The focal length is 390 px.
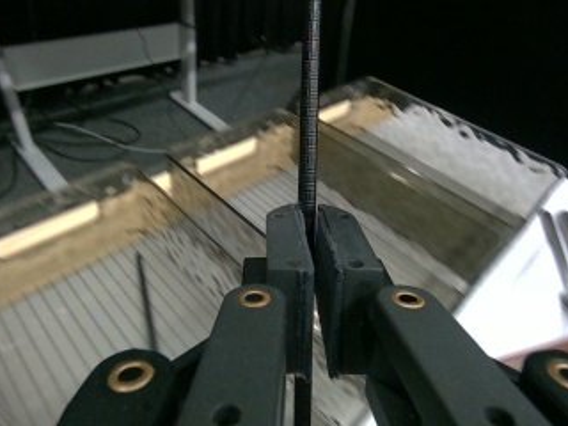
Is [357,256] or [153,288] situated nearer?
[357,256]

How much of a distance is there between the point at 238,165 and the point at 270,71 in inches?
86.72

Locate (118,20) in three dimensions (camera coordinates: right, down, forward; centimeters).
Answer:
(-68.3, -79.1, 155.4)

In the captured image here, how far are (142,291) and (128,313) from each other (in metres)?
0.022

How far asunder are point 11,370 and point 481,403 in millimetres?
311

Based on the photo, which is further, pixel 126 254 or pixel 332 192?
pixel 332 192

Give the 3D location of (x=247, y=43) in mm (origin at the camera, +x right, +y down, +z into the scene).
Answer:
(-239, -1102, 2494)

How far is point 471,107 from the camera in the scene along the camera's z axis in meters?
0.952

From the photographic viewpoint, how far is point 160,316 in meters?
0.303

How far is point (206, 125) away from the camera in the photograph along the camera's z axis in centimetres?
185.6

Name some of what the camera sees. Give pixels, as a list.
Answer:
- black chopstick (307,132)

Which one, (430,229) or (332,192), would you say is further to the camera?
(332,192)

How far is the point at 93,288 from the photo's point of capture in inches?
12.35

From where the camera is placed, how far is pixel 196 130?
1814 mm

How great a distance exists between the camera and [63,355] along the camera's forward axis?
10.64 inches

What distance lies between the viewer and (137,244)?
354mm

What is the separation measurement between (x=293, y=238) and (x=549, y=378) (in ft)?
0.174

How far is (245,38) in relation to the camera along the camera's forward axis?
2461 mm
